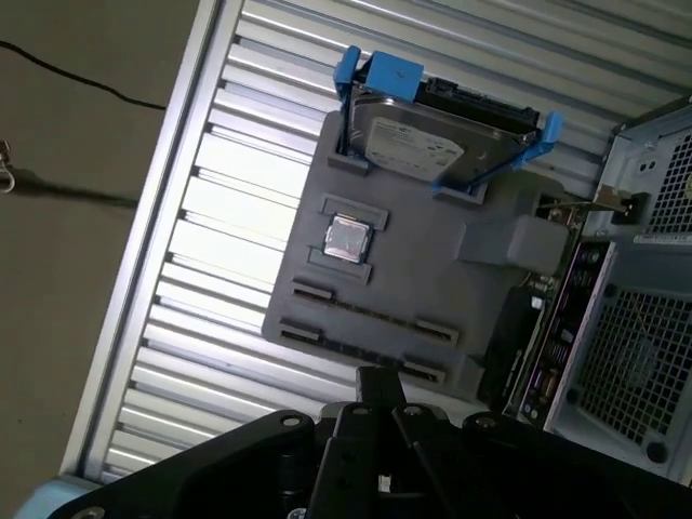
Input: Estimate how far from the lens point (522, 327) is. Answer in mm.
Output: 301
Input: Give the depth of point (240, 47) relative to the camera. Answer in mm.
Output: 365
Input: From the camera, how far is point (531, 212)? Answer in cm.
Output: 33.0
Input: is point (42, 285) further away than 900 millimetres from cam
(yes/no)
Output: yes
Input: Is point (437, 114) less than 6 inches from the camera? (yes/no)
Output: no
